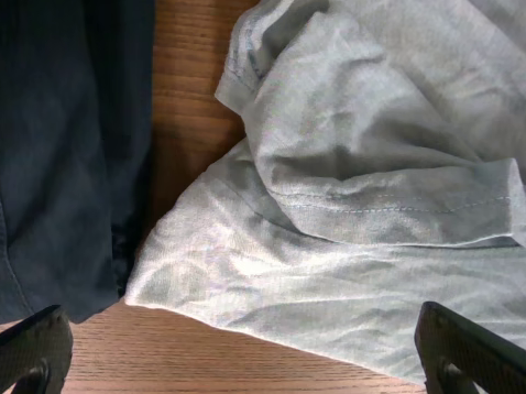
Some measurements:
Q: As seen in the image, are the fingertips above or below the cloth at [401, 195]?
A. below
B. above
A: A
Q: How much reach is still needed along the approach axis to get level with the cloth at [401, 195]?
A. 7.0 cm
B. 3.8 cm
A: A
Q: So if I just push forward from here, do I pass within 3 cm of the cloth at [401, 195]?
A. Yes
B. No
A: B
